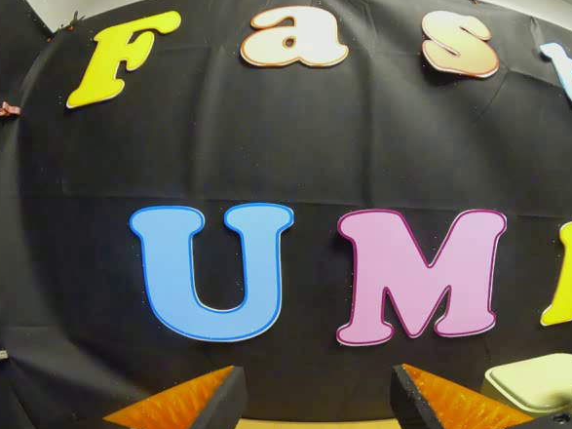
Question: Looking at this photo, what's the depth of the point at (556,192)? No need to be exact.
Answer: Approx. 53 cm.

Question: Quick one: depth of the point at (148,51)? No need to be exact.
Answer: Approx. 61 cm.

Question: depth from camera for the point at (303,126)
No need to be exact.
Answer: Approx. 58 cm.

Question: How far is the point at (494,131) from where the picture was taken? No need to be exact.
Answer: Approx. 54 cm.

Question: Camera distance of the point at (339,146)? No need to be exact.
Answer: Approx. 57 cm.

Question: what's the real distance the point at (514,267) to the point at (494,131)
No need to be exact.
Answer: Approx. 34 cm.

Question: Can you tell how far the point at (167,284) is from the camera? No need to be exact.
Answer: Approx. 58 cm.

Question: Depth of the point at (514,267) from the viewer? No need to be exact.
Answer: Approx. 53 cm.

